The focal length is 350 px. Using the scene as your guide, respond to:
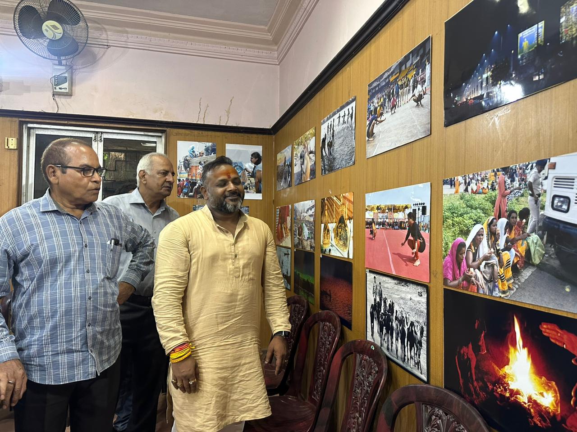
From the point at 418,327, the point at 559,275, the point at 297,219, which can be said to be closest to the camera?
the point at 559,275

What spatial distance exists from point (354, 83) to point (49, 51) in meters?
2.80

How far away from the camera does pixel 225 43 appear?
3570 mm

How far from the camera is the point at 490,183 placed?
39.4 inches

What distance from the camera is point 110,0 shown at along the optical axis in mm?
3033

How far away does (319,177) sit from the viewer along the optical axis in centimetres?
234

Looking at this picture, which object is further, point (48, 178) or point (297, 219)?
point (297, 219)

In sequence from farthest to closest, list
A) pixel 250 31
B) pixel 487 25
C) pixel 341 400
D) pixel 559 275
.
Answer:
pixel 250 31
pixel 341 400
pixel 487 25
pixel 559 275

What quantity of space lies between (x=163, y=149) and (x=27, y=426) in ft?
8.51

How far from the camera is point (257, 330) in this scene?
1.74 metres

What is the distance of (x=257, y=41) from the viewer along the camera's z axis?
3564 millimetres

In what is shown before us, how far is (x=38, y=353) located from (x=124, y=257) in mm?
941

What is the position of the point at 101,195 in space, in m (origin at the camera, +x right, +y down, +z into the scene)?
(-1.76, -0.19, 3.33)

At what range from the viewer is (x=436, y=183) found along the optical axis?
123 cm

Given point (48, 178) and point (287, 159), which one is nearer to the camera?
point (48, 178)

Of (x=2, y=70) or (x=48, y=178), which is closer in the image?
(x=48, y=178)

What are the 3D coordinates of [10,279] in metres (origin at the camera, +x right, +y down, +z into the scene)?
(-1.13, 0.26, 1.44)

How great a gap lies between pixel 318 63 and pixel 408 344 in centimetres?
198

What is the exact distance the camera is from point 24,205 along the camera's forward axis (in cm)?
144

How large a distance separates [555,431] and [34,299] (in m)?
1.74

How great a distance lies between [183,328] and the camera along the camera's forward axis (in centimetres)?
153

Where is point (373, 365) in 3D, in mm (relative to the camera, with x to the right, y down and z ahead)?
(357, 630, 1485)

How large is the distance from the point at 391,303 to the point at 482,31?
1.04 meters
